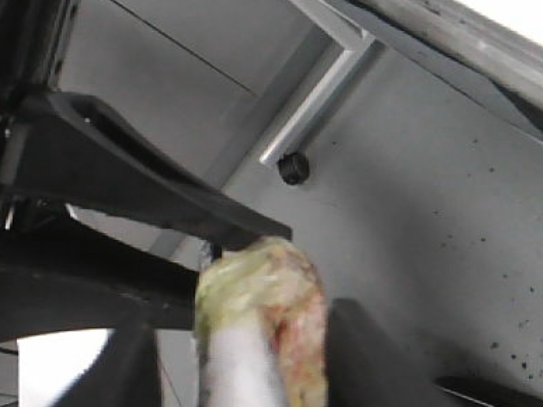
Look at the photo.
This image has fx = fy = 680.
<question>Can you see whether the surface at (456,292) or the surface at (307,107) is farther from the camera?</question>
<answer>The surface at (307,107)</answer>
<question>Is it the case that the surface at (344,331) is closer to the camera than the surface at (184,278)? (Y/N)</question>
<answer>Y</answer>
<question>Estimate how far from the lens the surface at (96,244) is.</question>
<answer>18 centimetres</answer>
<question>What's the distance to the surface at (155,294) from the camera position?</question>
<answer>18 centimetres</answer>
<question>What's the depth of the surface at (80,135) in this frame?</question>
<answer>16 centimetres</answer>
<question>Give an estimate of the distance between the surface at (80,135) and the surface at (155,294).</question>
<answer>5 centimetres</answer>
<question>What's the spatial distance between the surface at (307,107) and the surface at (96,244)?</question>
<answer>119 centimetres</answer>
